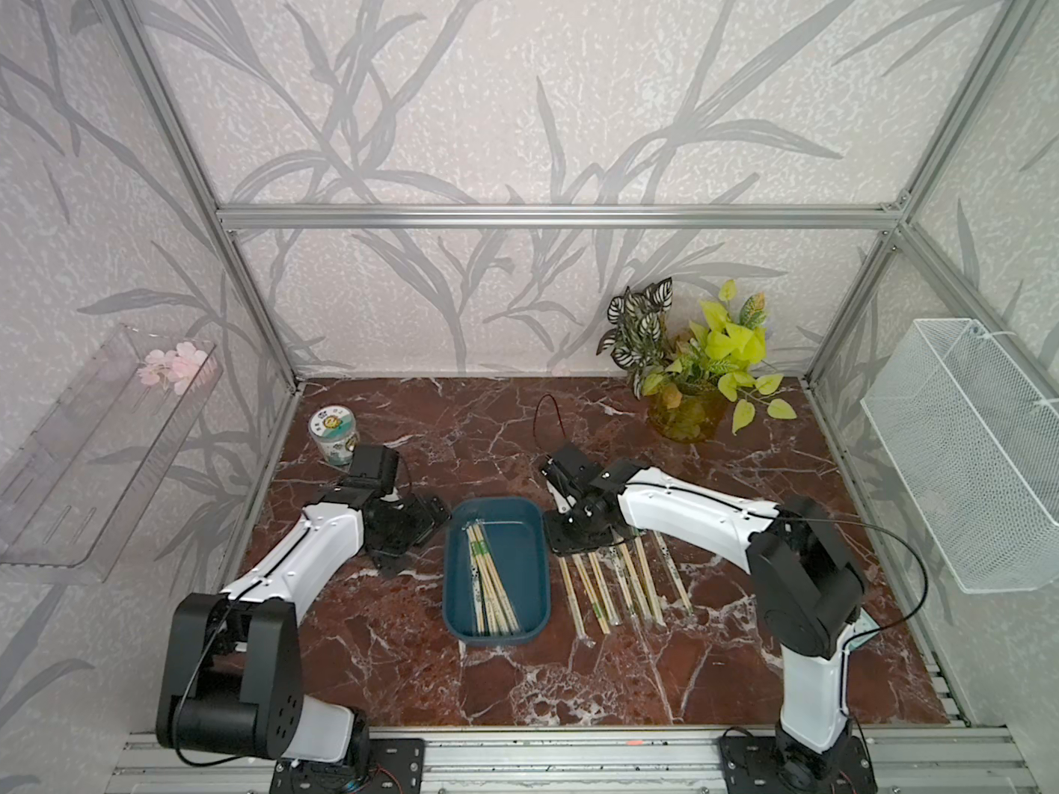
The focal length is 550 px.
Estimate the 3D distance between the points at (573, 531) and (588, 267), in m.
0.54
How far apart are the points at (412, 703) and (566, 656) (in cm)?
23.8
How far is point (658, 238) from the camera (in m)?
1.02
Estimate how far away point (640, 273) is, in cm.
108.0
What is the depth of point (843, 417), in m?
1.19
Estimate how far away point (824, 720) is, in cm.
60.3
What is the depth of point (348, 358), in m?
1.23
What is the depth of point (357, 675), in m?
0.83
